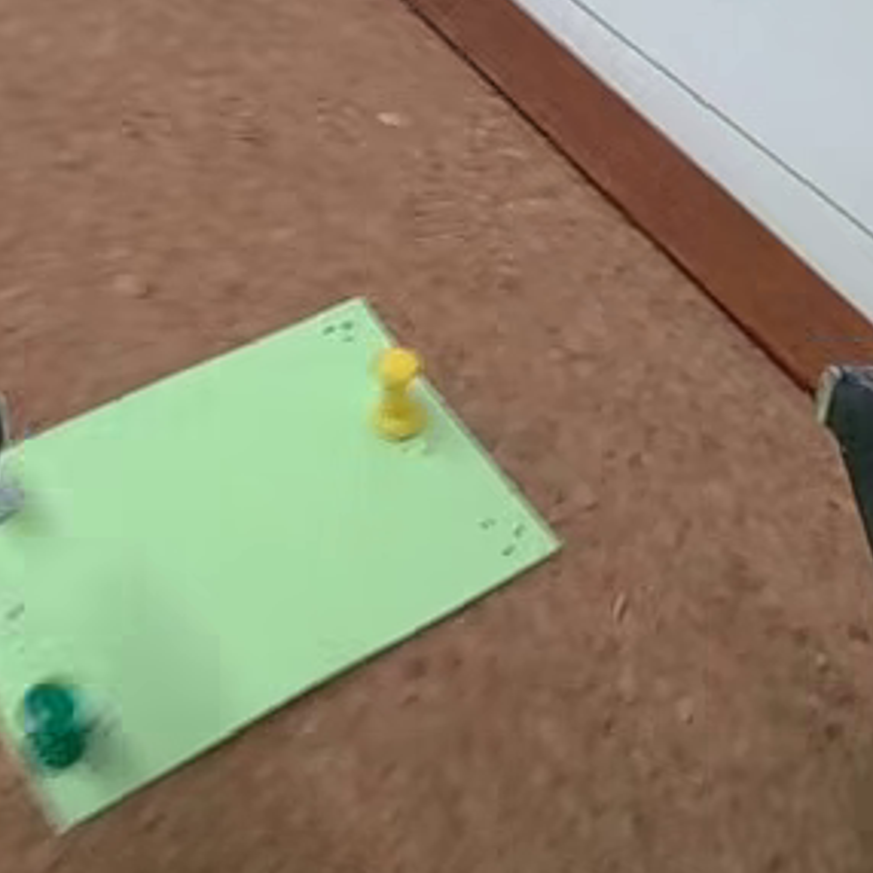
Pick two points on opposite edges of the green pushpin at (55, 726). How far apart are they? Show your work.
Physical span ≈ 1.0 cm
Edges: (34, 685), (74, 764)
Span in the image = √((74 - 34)² + (764 - 685)²) = 89 px
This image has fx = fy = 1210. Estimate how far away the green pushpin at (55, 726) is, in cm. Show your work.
Distance = focal length × physical span / span in the image = 1210 × 1.0 / 89 = 13.6 cm
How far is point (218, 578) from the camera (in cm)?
16.1
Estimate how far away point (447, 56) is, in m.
0.228
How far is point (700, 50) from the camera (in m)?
0.244
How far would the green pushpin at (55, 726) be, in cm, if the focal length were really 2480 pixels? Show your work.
Distance = focal length × physical span / span in the image = 2480 × 1.0 / 89 = 27.9 cm
